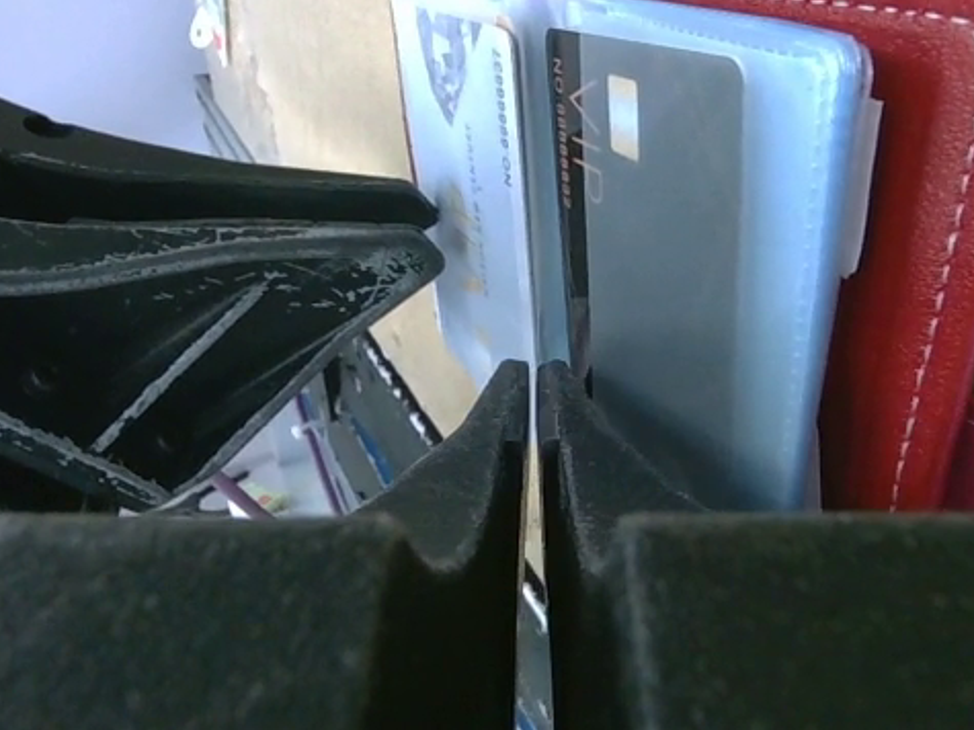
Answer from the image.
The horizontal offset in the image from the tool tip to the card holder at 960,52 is 3.9cm right.
